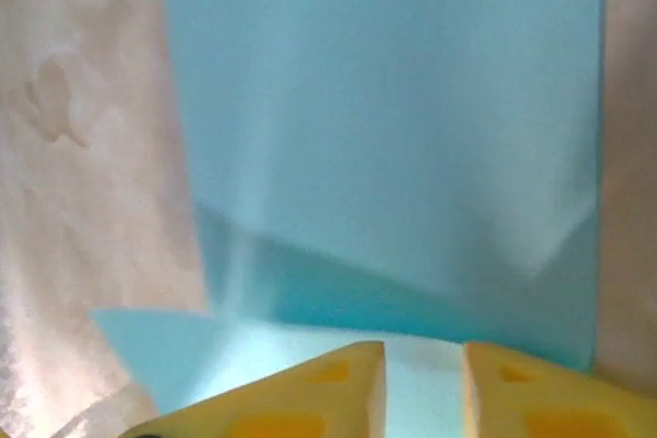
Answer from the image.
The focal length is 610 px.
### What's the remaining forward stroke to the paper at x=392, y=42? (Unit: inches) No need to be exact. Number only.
1

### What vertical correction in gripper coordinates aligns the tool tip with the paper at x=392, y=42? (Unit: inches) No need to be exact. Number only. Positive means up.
2

